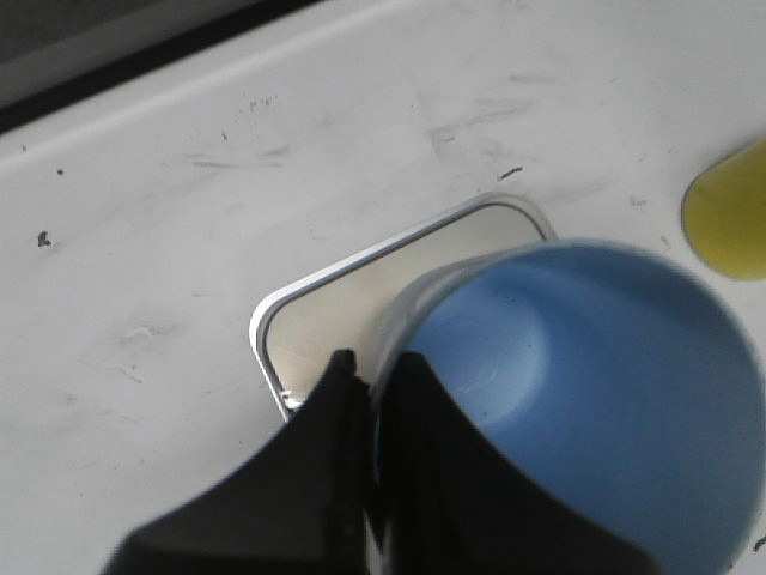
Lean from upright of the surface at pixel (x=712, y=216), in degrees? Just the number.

4

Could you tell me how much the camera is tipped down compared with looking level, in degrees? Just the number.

80

